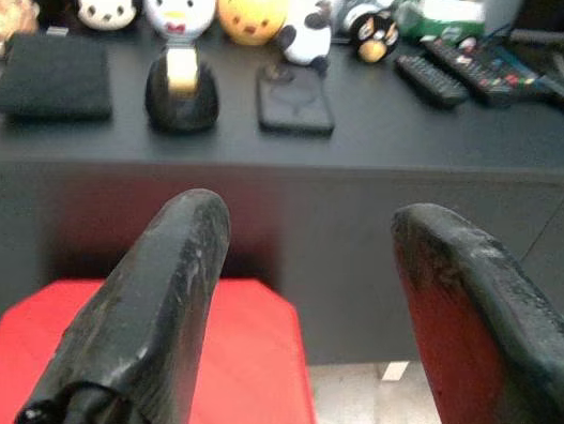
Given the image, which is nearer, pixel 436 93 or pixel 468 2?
pixel 436 93

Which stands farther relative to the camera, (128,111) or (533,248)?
(533,248)

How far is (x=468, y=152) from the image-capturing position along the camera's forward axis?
44.1 centimetres

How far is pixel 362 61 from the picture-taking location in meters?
0.597

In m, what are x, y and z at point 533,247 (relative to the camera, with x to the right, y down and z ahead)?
(0.298, 0.042, 0.521)

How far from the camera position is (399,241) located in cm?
9.7

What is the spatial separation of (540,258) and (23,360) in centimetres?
56.2

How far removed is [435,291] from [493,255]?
0.044 ft

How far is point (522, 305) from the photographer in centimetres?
6.2

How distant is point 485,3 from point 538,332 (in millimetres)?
862

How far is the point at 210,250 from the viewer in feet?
0.260

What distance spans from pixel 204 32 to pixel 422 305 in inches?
24.80

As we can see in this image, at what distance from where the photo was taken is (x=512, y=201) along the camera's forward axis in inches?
18.23

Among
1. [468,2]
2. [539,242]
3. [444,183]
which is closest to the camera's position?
[444,183]

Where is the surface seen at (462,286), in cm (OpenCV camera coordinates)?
(2.8, 1.2, 6.9)

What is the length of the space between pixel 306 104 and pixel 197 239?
1.328 ft

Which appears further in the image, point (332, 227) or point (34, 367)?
point (332, 227)

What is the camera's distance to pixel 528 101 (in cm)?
55.3

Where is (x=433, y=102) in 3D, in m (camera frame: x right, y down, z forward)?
(0.182, -0.132, 0.519)

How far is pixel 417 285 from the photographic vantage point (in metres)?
0.088

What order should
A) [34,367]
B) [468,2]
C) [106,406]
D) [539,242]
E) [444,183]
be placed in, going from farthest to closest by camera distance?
[468,2]
[539,242]
[444,183]
[34,367]
[106,406]

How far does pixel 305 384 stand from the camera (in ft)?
1.199

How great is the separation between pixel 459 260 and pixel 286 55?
546mm
